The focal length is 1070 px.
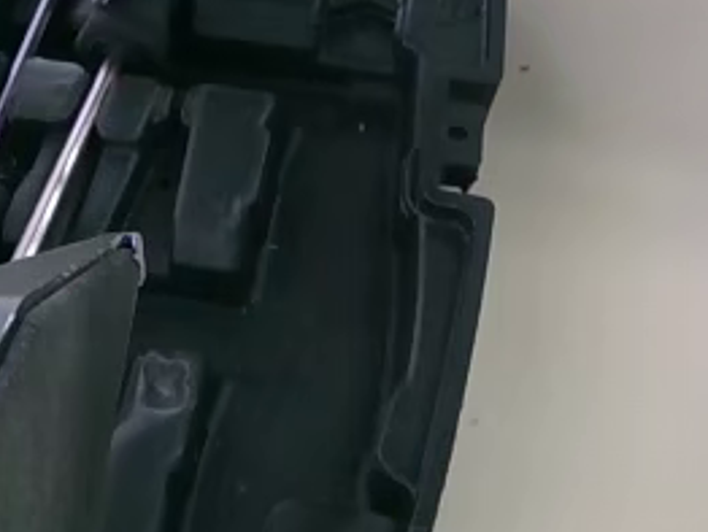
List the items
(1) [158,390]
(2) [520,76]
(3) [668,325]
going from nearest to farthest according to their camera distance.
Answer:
(1) [158,390] < (3) [668,325] < (2) [520,76]

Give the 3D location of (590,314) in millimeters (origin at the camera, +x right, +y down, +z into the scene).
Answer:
(57, 12, 256)

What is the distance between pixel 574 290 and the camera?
25.9cm

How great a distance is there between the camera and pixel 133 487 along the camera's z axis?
0.673 feet

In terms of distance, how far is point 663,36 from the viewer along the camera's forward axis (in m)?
0.310

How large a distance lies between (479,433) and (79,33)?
5.55 inches

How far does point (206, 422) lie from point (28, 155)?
0.269 ft

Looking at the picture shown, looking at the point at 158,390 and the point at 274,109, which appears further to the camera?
the point at 274,109

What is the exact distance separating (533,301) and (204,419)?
0.279 feet

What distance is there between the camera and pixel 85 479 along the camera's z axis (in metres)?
0.090

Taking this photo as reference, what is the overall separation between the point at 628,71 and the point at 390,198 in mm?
93

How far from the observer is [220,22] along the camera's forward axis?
0.277m

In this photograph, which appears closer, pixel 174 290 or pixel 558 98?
pixel 174 290

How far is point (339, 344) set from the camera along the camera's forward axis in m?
0.234

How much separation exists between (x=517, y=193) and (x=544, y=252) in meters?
0.019

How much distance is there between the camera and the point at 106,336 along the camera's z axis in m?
0.096

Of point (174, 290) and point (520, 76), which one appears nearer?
point (174, 290)

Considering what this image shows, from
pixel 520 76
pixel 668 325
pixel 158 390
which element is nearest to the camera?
pixel 158 390

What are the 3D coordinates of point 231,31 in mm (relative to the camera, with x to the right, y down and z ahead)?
(-32, -61, 276)

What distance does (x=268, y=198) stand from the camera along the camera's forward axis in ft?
0.825

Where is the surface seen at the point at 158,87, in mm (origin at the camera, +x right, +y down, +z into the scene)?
(-47, -44, 261)

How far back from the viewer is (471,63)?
10.39 inches

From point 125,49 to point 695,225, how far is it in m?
0.152
